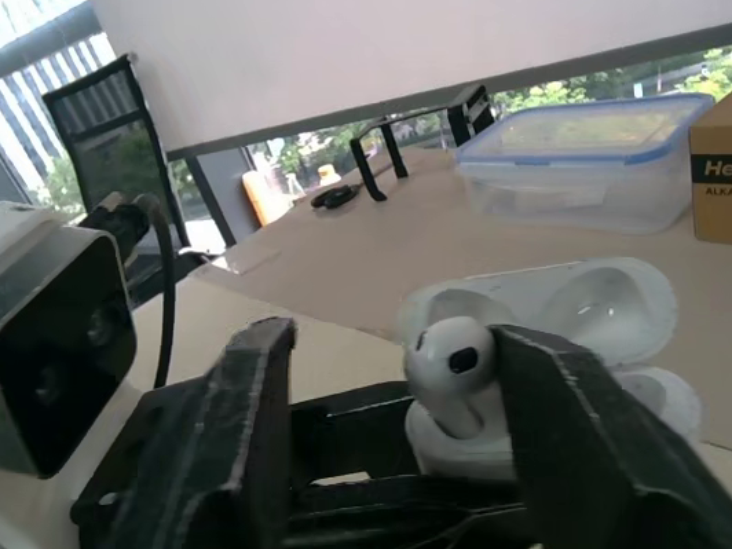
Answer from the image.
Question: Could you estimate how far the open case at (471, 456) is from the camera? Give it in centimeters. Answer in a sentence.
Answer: The distance from the camera to the open case at (471, 456) is 10.0 centimetres.

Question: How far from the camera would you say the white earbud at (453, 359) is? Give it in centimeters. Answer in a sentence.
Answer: Looking through the camera, the white earbud at (453, 359) is about 9.0 centimetres away.

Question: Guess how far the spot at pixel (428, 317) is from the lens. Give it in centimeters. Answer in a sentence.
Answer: In this image, the depth of the spot at pixel (428, 317) is roughly 10.1 centimetres.

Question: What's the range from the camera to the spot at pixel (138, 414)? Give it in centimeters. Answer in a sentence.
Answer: The spot at pixel (138, 414) lies at roughly 13.5 centimetres from the camera.

